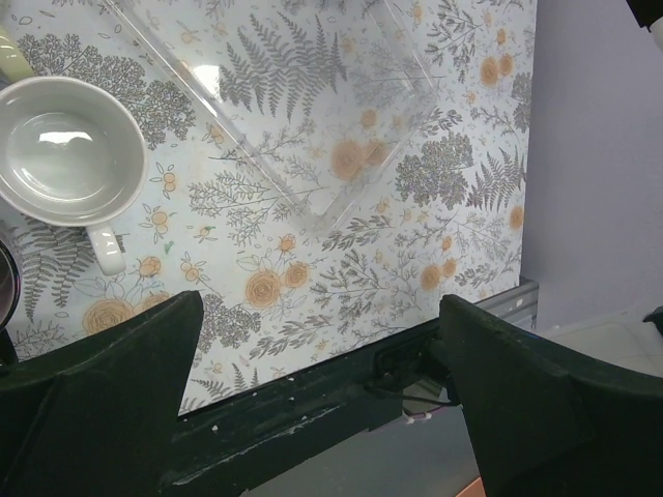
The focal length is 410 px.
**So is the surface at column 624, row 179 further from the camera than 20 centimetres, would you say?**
Yes

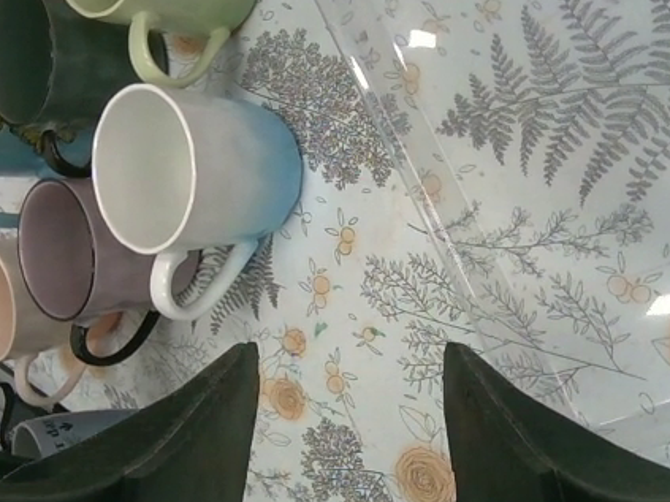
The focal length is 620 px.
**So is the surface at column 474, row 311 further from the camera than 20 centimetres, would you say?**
Yes

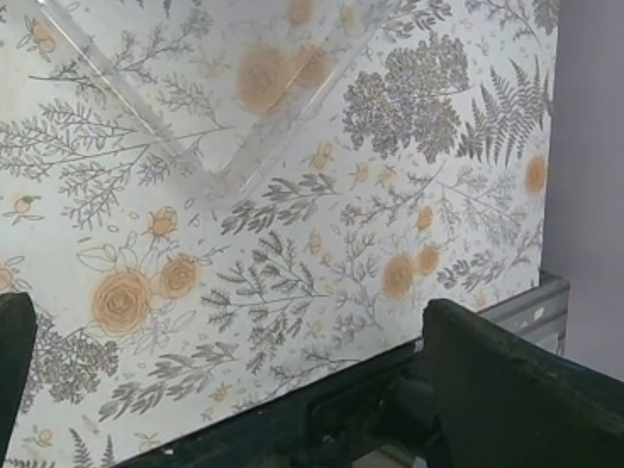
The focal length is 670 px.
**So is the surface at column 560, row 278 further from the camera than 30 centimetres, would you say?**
Yes

